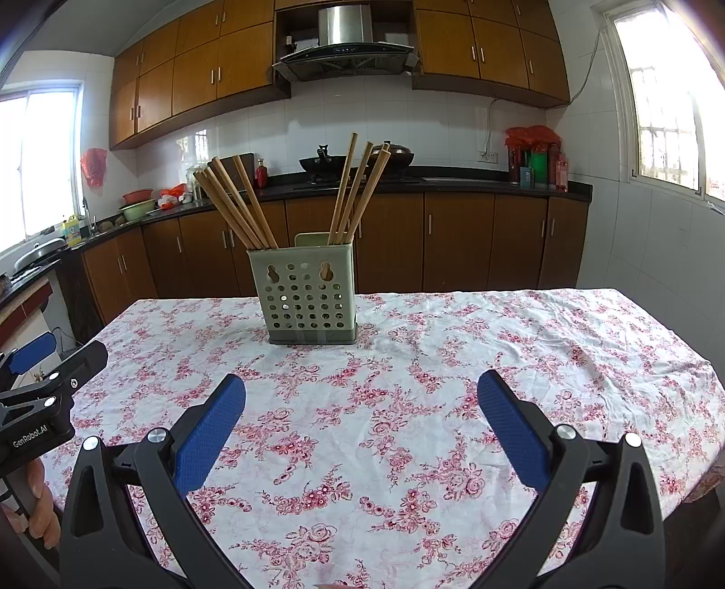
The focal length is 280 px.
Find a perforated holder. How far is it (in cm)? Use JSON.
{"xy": [306, 283], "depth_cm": 33.7}
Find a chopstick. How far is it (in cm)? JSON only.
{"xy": [338, 238], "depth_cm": 30.7}
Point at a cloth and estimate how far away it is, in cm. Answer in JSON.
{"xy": [361, 467], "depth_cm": 20.5}
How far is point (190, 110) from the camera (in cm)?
132.0
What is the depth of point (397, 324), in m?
0.416
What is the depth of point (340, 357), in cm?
34.8
